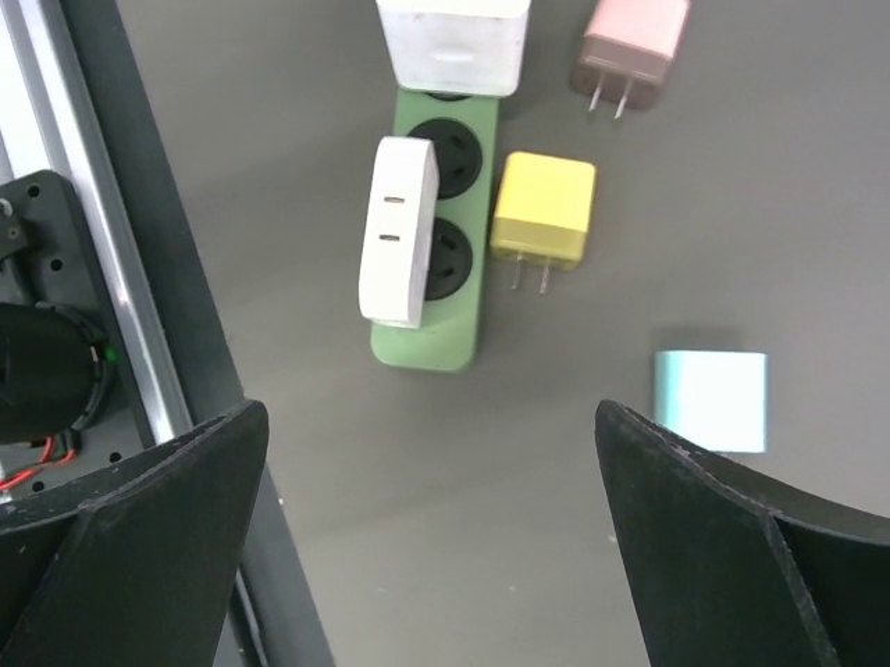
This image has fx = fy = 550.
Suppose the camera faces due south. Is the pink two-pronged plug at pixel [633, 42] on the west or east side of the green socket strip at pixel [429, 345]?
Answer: west
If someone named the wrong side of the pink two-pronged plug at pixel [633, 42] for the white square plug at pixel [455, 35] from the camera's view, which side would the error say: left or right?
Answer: right
